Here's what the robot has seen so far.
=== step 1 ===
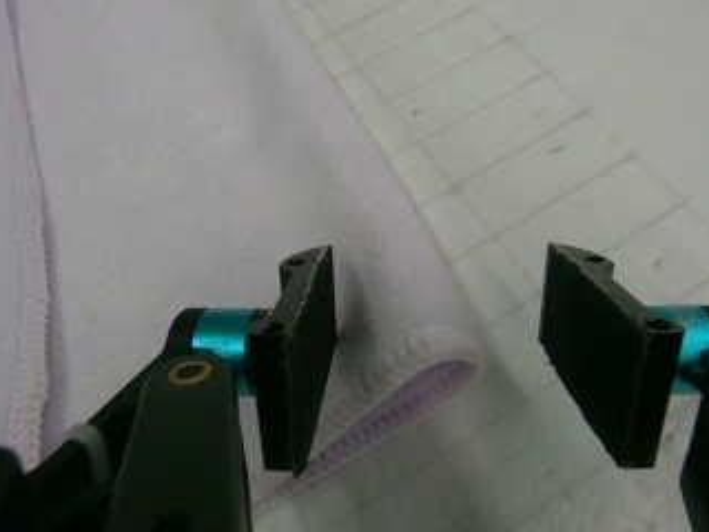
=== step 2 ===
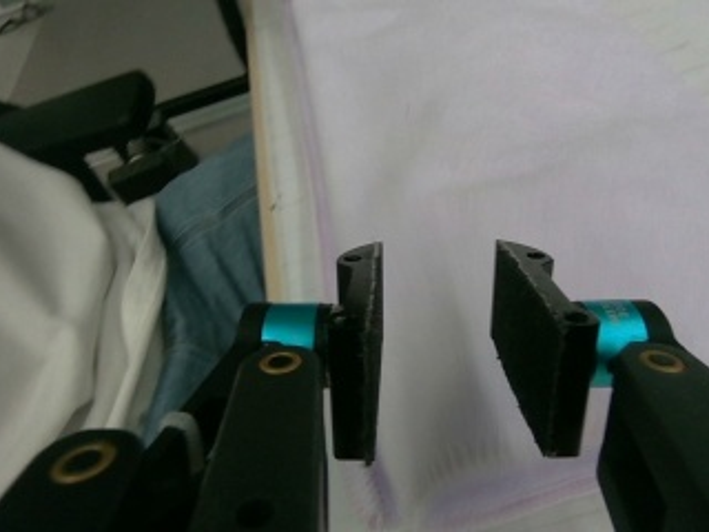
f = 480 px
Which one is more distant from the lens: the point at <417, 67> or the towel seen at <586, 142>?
The point at <417, 67>
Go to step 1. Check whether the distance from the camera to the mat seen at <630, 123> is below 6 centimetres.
No
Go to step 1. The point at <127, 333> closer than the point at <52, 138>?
Yes
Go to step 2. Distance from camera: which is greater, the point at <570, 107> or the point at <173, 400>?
The point at <173, 400>
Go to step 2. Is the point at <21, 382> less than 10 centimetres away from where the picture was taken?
No
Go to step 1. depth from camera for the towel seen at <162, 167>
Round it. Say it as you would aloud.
Sixteen centimetres
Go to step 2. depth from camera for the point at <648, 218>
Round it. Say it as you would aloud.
Twenty centimetres
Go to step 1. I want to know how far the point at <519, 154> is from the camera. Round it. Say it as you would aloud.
Fourteen centimetres
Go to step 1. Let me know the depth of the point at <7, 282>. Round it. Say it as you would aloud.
Fifteen centimetres
